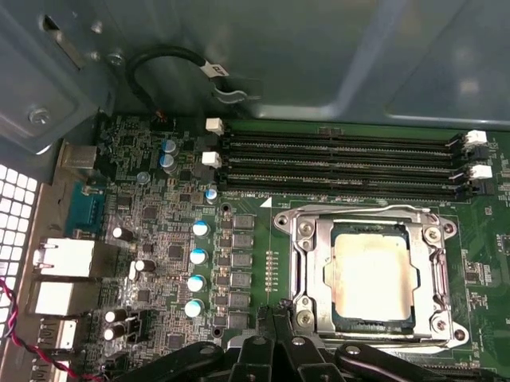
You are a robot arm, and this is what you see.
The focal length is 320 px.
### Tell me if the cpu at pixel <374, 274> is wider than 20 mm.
yes

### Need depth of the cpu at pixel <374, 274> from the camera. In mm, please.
165 mm

